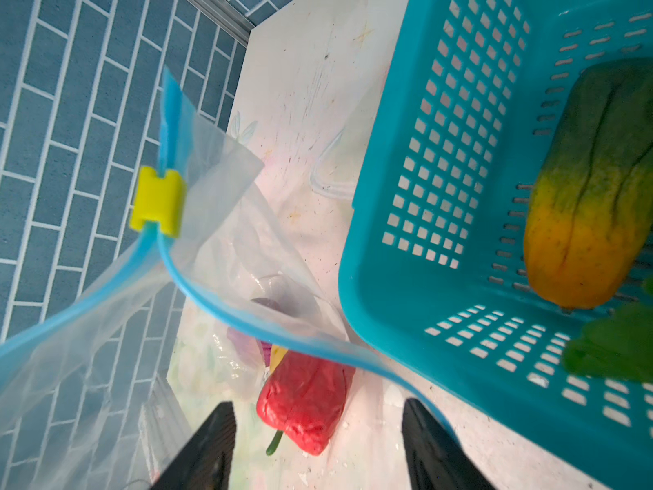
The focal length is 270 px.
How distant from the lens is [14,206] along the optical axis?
40.9 cm

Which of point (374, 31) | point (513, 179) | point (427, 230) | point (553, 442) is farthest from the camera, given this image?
point (374, 31)

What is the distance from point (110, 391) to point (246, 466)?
389 millimetres

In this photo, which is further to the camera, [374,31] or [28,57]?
[28,57]

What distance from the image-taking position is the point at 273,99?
0.466 meters

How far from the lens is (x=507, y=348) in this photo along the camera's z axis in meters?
0.134

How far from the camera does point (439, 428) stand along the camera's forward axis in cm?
7.8

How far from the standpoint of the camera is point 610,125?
149 millimetres

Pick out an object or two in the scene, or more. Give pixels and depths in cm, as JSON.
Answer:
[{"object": "basket", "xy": [382, 262], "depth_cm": 16.5}]

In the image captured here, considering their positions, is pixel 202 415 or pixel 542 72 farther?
pixel 202 415

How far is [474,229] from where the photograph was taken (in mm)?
209

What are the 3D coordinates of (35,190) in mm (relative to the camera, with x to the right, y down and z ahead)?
(-465, -81, 423)

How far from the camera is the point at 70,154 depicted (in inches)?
17.60

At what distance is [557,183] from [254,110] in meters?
0.475

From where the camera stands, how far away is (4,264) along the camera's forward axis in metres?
0.409

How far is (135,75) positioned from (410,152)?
1.863ft

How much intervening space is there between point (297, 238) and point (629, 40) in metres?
0.303

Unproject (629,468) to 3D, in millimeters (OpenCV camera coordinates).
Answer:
(86, 60, 80)
